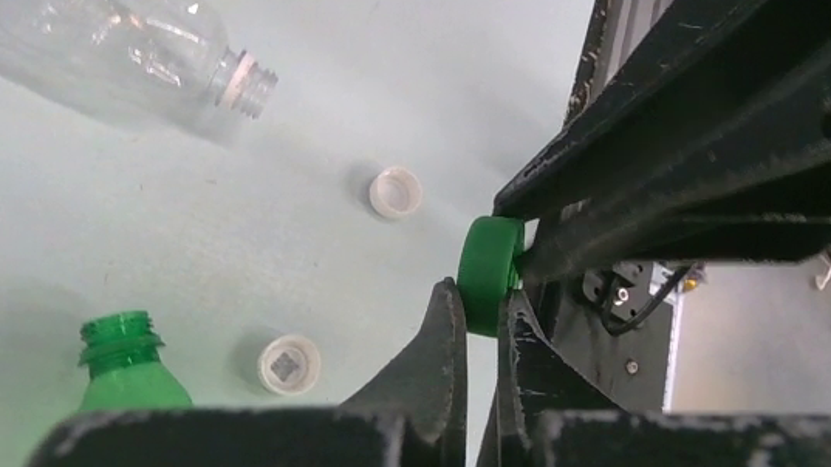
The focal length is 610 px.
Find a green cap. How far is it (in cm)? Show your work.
Pixel: (492, 271)
Edges: (458, 269), (515, 280)
Size in the image = sqrt((515 - 458)^2 + (280 - 269)^2) = 58 px
True size ≈ 1.4 cm
Depth = focal length * true size / size in the image = 610 * 1.4 / 58 = 14.7 cm
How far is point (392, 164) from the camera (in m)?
0.39
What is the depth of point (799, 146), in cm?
11.0
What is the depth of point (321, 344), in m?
0.34
